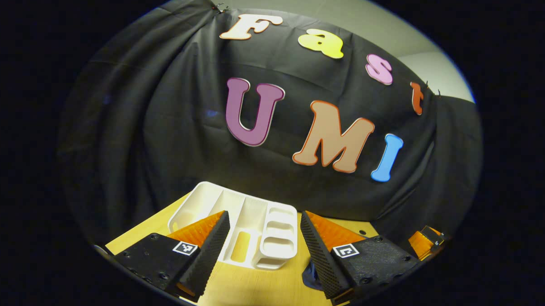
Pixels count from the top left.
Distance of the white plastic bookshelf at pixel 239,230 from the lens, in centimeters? 46.9
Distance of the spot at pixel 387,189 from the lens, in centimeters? 60.3
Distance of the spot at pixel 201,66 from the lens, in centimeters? 49.9
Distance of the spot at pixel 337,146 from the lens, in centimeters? 54.9
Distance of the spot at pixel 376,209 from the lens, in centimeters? 63.4
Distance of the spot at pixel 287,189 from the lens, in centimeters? 63.9
